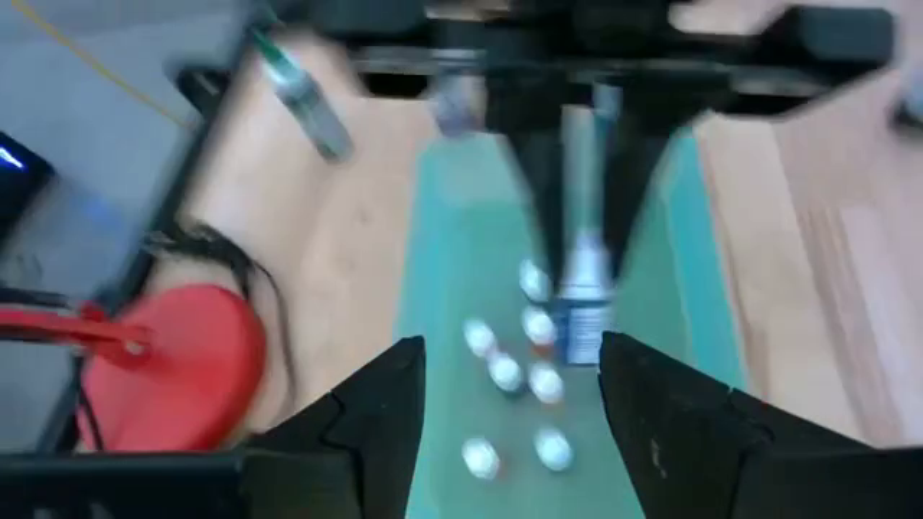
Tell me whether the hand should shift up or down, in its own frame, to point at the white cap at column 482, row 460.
down

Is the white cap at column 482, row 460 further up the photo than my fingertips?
no

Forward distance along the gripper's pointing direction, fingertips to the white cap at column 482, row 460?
10.9 centimeters

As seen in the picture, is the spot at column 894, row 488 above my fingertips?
no

